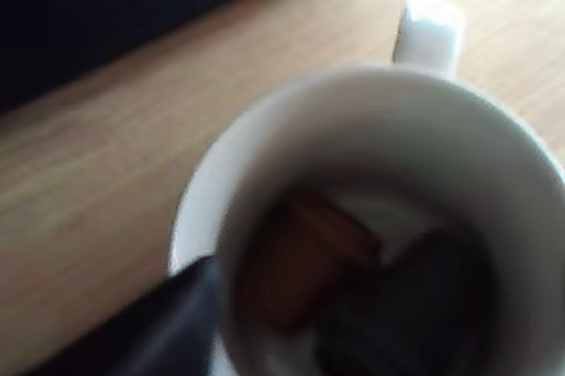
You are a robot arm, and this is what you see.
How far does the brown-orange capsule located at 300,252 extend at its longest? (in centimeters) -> 4
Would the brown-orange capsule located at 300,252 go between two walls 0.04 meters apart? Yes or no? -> yes
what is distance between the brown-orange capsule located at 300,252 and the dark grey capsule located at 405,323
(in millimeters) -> 31
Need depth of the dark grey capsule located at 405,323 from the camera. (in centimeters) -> 21
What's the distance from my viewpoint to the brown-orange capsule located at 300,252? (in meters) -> 0.22
